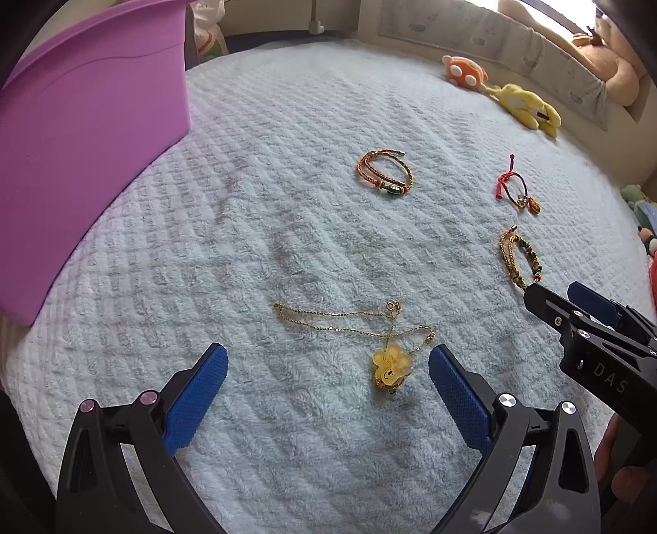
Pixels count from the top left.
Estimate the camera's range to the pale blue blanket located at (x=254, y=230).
15.8 centimeters.
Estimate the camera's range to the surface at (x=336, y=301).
13.7 centimeters.
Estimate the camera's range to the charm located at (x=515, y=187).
21.7 centimeters.
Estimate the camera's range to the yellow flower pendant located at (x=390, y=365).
11.9 centimeters.
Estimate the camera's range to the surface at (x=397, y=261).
15.4 centimeters.
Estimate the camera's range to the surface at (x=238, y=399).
10.6 centimeters.
